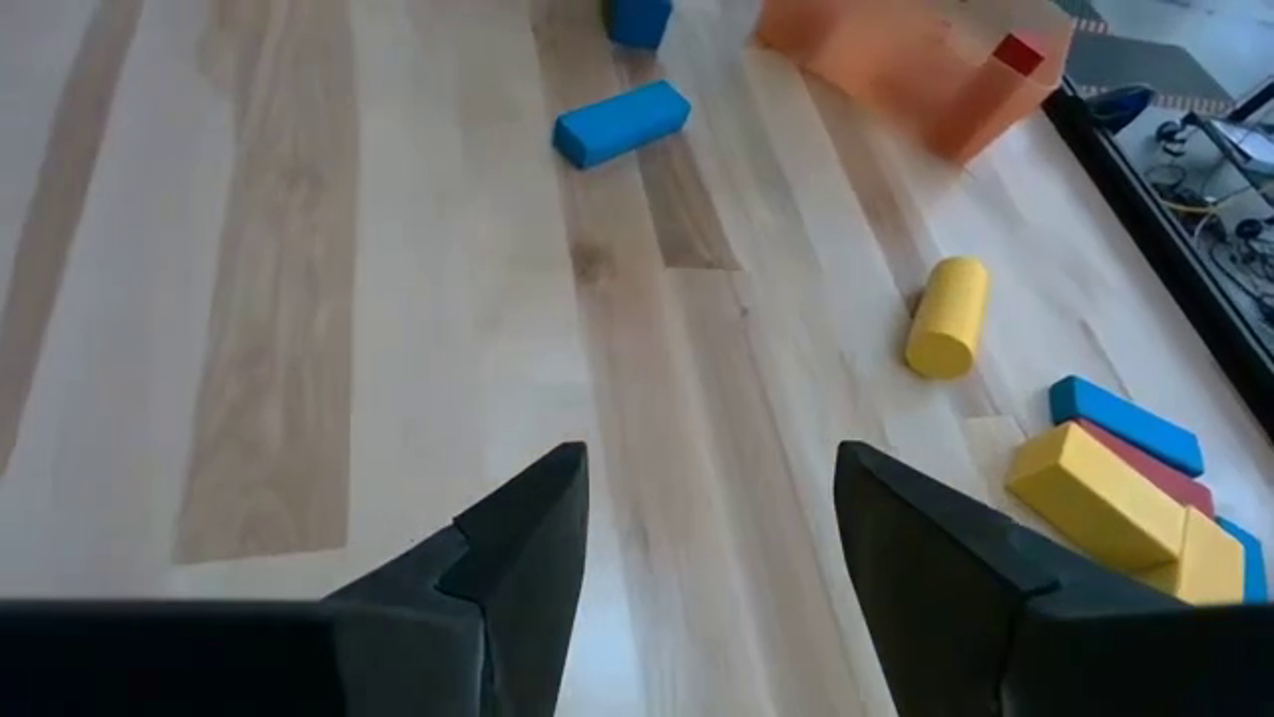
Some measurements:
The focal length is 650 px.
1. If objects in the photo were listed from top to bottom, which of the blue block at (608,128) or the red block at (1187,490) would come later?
The red block
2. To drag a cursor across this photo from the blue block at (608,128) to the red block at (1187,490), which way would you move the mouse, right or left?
Right
